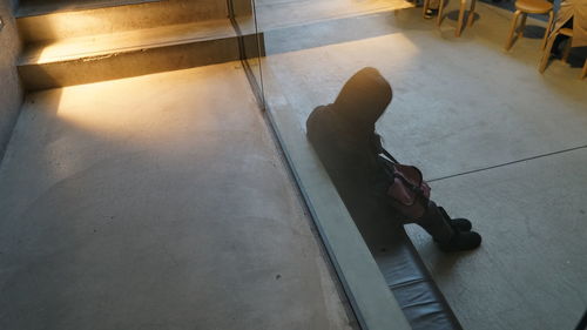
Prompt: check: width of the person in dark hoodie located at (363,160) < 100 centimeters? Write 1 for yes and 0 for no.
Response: 1

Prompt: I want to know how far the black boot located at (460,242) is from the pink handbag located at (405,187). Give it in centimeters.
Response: I'd say 46.7 centimeters.

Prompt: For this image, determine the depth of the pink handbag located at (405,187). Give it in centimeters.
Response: 293.1 centimeters from the camera.

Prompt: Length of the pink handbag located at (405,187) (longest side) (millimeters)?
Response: Looks like 389 millimeters.

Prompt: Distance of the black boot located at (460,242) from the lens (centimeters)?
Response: Estimated at 310.0 centimeters.

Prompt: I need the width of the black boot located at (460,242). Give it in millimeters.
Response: Just about 107 millimeters.

